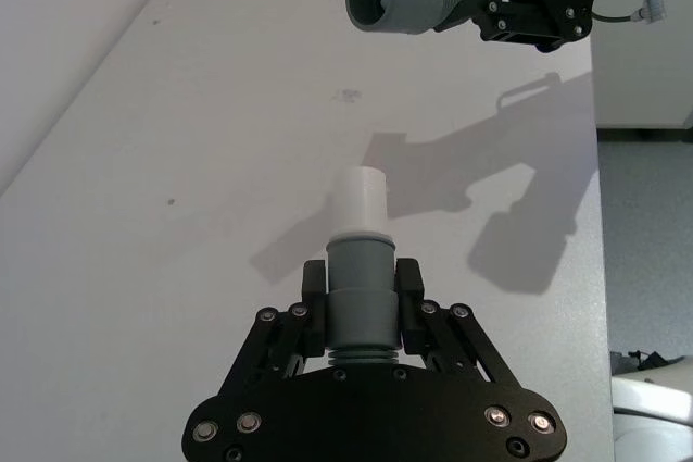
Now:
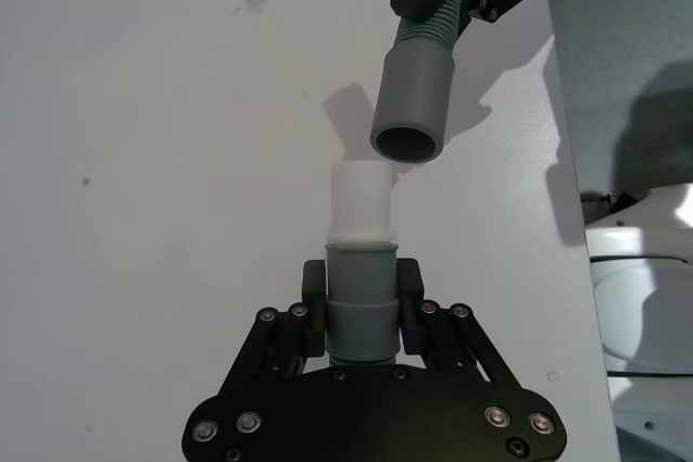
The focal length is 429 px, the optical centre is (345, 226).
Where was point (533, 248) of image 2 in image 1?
[554, 354]
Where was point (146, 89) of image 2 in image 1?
[241, 140]
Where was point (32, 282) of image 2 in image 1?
[99, 269]
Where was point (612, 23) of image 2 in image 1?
[659, 192]
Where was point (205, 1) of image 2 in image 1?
[308, 87]
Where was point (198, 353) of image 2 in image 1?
[221, 370]
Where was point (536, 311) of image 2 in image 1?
hidden
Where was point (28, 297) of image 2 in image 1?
[92, 281]
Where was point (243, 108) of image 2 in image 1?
[318, 173]
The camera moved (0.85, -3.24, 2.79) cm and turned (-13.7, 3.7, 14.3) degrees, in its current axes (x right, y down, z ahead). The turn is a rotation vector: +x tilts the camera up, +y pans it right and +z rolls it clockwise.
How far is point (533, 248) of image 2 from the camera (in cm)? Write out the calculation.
Same point in image 1: (554, 354)
Lens distortion: small
Without the rotation = (554, 354) rotated by (13.7, -3.7, -14.3) degrees = (527, 198)
Shift in y = 198 - 248 = -50 px
Pixels from centre = 198 - 226 = -28 px
Depth = (focal length · move down - pixels from centre · move ahead) / shift = (429 · (-3.24) - (-28) · 2.79) / (-50) = (-1389.96 - (-78.12)) / (-50) = -1311.84 / (-50) = 26.2 cm
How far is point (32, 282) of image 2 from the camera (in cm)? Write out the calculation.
Same point in image 1: (99, 269)
Lens distortion: small
Without the rotation = (99, 269) rotated by (13.7, -3.7, -14.3) degrees = (70, 232)
Shift in y = 232 - 282 = -50 px
Pixels from centre = 232 - 226 = 6 px
Depth = (focal length · move down - pixels from centre · move ahead) / shift = (429 · (-3.24) - 6 · 2.79) / (-50) = (-1389.96 - 16.74) / (-50) = -1406.7 / (-50) = 28.1 cm
